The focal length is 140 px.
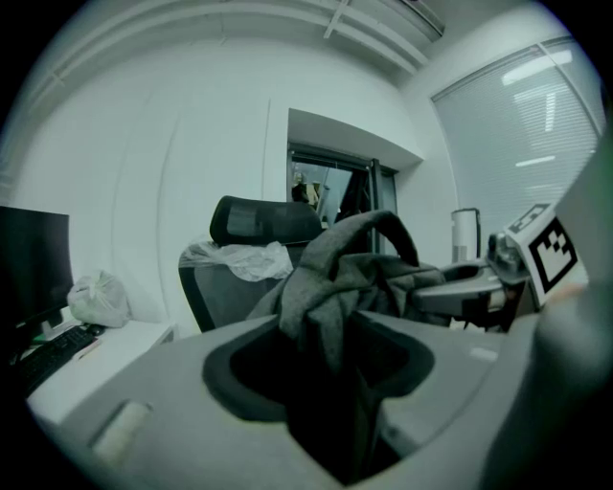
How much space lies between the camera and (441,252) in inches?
39.60

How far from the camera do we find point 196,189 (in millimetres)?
518

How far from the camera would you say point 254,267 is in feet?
1.333

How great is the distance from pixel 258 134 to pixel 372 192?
0.998m

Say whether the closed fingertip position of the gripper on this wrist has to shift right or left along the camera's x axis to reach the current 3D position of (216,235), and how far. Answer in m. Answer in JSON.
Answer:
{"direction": "left", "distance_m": 0.274}

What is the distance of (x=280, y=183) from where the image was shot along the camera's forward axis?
0.611 metres

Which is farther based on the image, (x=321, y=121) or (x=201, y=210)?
(x=321, y=121)

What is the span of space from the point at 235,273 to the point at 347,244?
1.228 ft

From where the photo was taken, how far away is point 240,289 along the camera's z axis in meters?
0.379

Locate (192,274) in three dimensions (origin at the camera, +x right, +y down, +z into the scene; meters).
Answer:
(-0.325, 0.084, 0.324)

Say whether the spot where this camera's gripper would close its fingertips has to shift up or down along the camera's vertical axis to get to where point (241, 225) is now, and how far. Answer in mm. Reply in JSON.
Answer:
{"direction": "up", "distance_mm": 110}

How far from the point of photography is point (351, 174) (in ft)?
4.600

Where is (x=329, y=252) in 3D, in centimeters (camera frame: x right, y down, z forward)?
(1.3, 0.7, 10.7)

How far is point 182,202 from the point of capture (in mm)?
500

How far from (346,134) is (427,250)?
120.9 cm

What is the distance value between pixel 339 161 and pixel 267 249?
1.016 meters

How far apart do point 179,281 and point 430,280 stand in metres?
0.835

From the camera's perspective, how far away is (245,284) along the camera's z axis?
1.269 ft

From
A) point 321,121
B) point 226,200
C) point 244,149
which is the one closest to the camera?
point 226,200

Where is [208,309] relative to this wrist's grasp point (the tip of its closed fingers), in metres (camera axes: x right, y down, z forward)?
(-0.290, 0.128, 0.216)

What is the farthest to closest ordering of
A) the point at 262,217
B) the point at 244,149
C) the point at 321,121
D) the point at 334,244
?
the point at 321,121 → the point at 244,149 → the point at 262,217 → the point at 334,244

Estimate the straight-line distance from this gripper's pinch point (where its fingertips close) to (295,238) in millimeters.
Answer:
412

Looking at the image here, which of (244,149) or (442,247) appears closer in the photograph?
(244,149)

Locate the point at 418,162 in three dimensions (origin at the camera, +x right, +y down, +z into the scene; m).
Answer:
(1.038, -0.794, 1.106)

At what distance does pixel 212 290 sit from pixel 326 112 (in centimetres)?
107.5

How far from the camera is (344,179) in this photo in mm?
1545
